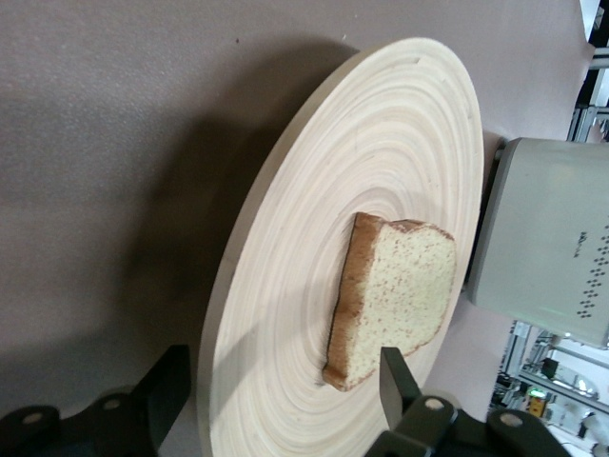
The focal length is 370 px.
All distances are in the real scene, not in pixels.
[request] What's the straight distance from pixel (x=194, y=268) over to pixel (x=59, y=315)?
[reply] ~0.053 metres
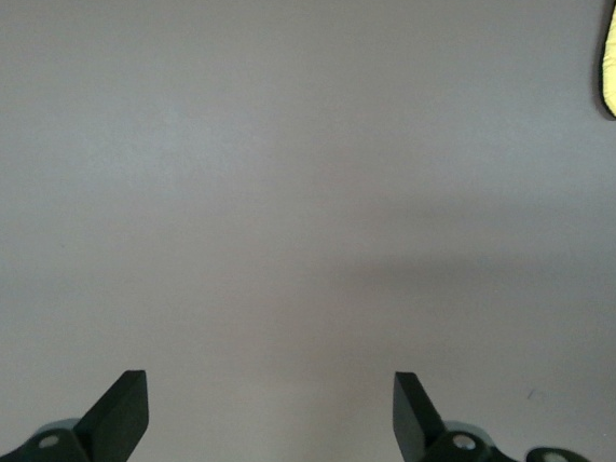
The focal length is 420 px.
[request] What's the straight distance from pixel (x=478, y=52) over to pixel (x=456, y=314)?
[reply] ~0.376 metres
